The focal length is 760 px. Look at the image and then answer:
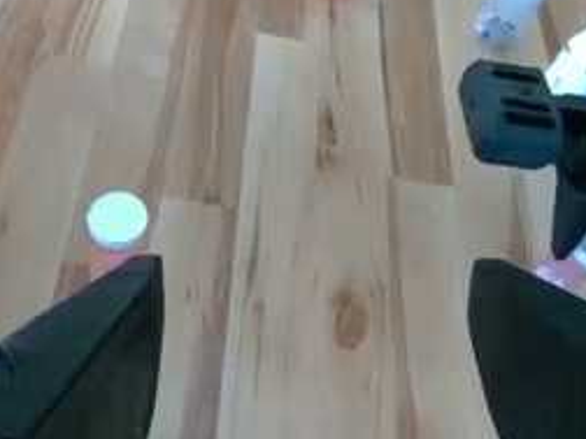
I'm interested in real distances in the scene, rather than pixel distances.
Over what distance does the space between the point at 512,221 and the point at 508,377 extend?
386 mm

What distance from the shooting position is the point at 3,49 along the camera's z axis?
0.439 m

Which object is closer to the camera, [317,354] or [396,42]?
[317,354]

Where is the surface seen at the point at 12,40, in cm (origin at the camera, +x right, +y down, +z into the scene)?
(-17.1, -10.9, 44.4)

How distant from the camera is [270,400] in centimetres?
37.0

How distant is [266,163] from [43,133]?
0.422ft

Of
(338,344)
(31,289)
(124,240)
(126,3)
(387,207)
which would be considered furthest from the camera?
(126,3)

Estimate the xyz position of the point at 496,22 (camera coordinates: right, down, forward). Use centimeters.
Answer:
(14.7, -14.4, 54.2)

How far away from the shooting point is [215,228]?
412mm

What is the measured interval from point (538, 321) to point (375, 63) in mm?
440

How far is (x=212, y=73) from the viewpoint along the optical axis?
0.470 m

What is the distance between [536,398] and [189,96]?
1.280ft

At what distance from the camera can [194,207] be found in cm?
41.5

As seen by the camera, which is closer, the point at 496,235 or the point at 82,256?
the point at 82,256

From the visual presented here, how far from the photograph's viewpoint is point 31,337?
7.8 centimetres

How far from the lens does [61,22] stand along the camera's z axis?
1.514 feet

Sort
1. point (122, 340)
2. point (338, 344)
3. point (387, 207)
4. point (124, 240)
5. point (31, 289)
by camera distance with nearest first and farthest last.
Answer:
point (122, 340) → point (124, 240) → point (31, 289) → point (338, 344) → point (387, 207)

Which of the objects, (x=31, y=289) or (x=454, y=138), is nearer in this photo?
(x=31, y=289)

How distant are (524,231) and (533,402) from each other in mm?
392

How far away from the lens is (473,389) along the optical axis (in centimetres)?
40.1

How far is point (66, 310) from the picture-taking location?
8.5 centimetres

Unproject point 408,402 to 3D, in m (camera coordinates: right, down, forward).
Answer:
(0.057, 0.091, 0.388)

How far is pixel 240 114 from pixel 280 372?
163mm
